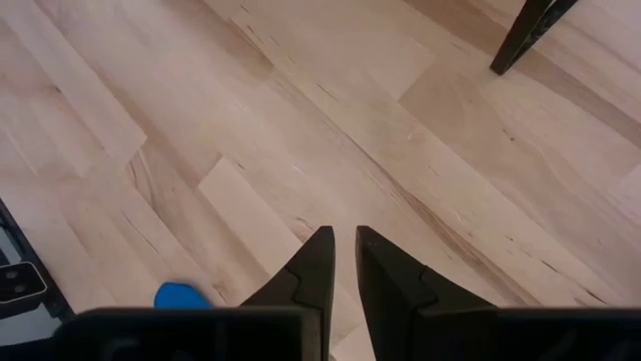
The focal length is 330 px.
Tell me which of the spot at pixel (x=634, y=226) and the blue cloth at (x=180, y=295) sits nearer to the lens. Reply in plain English. -> The spot at pixel (x=634, y=226) is nearer the lens.
Tell me which of the spot at pixel (x=380, y=328) and the spot at pixel (x=635, y=267) sits nearer to the lens. Reply in plain English. -> The spot at pixel (x=380, y=328) is nearer the lens.
Give me the direct distance from the spot at pixel (x=634, y=226) to the spot at pixel (x=380, y=328). I need it in cm. Round it. Reply in plain English. -> Approximately 24 centimeters.
How far is the spot at pixel (x=366, y=208) from me, looking through this camera, in cm? Round it. Reply in plain English. -> It's about 27 centimeters away.
